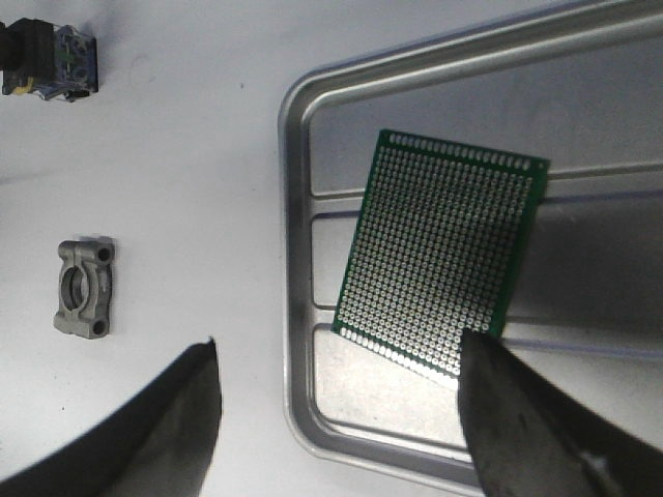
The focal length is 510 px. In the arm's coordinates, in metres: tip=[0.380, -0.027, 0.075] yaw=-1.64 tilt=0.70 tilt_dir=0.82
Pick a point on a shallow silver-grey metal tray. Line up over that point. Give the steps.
Shallow silver-grey metal tray: pixel (563, 87)
Spot straight below the gripper: (451, 339)
Offset right in the picture ~ 0.039 m
Offset up in the picture ~ 0.077 m
Picture right, in the arm's axes = (cos(yaw), sin(yaw)) = (cos(-1.64), sin(-1.64)) = (-0.069, -0.998)
Picture up, in the arm's axes = (-sin(yaw), cos(yaw)) = (0.998, -0.069)
Move = offset right * picture right + offset up * picture up = 0.039 * (-0.069, -0.998) + 0.077 * (0.998, -0.069) = (0.074, -0.044) m
Goal = tip + move = (0.380, -0.027) + (0.074, -0.044) = (0.454, -0.071) m
Length of the move = sqrt(0.074**2 + (-0.044)**2) = 0.086 m
Lined up before the move (within 0.02 m)? 0.086 >= 0.02, so no
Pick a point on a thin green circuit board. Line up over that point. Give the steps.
Thin green circuit board: pixel (445, 222)
Spot straight below the gripper: (451, 339)
Offset right in the picture ~ 0.000 m
Offset up in the picture ~ 0.039 m
Picture right, in the arm's axes = (cos(yaw), sin(yaw)) = (cos(-1.64), sin(-1.64)) = (-0.069, -0.998)
Picture up, in the arm's axes = (-sin(yaw), cos(yaw)) = (0.998, -0.069)
Move = offset right * picture right + offset up * picture up = 0.000 * (-0.069, -0.998) + 0.039 * (0.998, -0.069) = (0.039, -0.003) m
Goal = tip + move = (0.380, -0.027) + (0.039, -0.003) = (0.419, -0.030) m
Length of the move = sqrt(0.039**2 + (-0.003)**2) = 0.039 m
Lined up before the move (within 0.02 m)? 0.039 >= 0.02, so no
